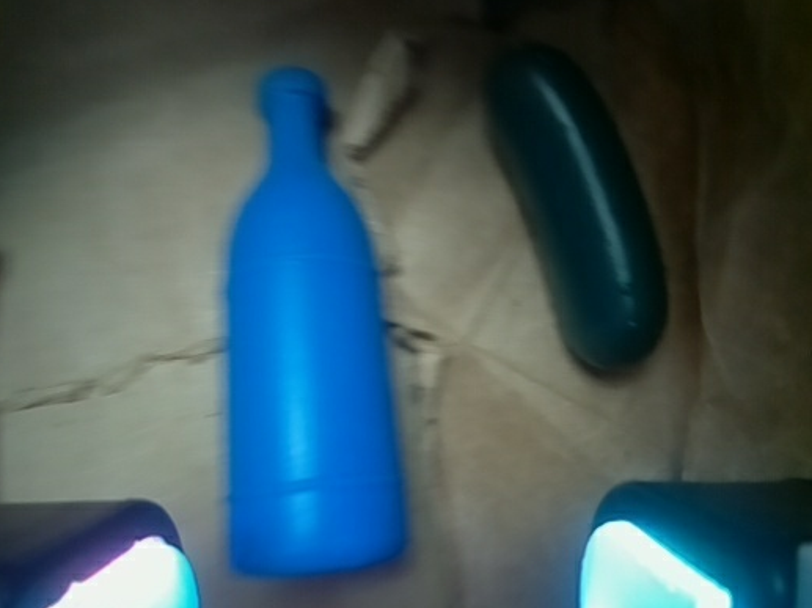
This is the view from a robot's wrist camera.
Input: How far is the blue bottle at [314, 453] from me, looking through this camera? No need to be exact.
Output: 9 cm
Input: Width of the blue bottle at [314, 453] please. No need to be exact.
Output: 3 cm
